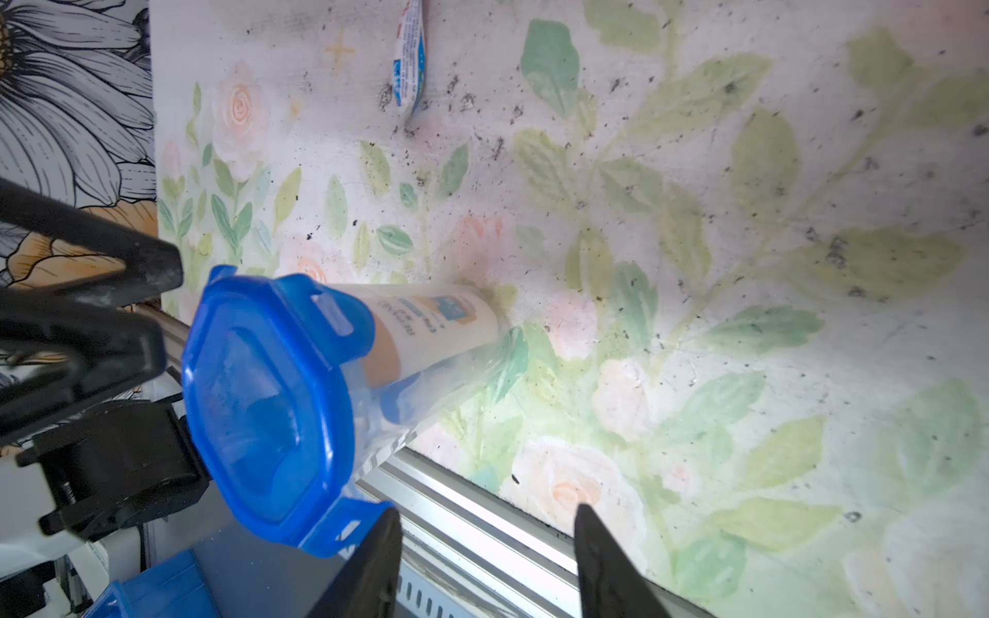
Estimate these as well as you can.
How far in front of the tool tip does the blue lid at x=276, y=333 sit along the tool axis, ignoring sideways offset? Answer: 1.4 inches along the approach axis.
Identify whether the blue lid at x=276, y=333 is left or right of the gripper in the image. Answer: Left for the blue lid at x=276, y=333.
